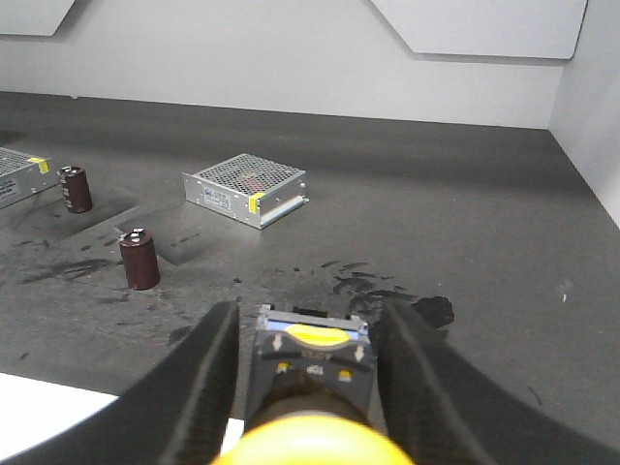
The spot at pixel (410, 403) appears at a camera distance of nine centimetres.
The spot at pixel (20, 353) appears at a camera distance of thirty-eight centimetres.
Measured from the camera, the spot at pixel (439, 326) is forty-one centimetres away.
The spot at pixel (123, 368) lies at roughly thirty-seven centimetres from the camera.
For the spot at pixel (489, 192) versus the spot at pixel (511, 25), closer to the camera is the spot at pixel (489, 192).
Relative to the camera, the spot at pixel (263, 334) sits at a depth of eleven centimetres.
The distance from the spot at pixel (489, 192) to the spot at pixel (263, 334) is sixty centimetres.
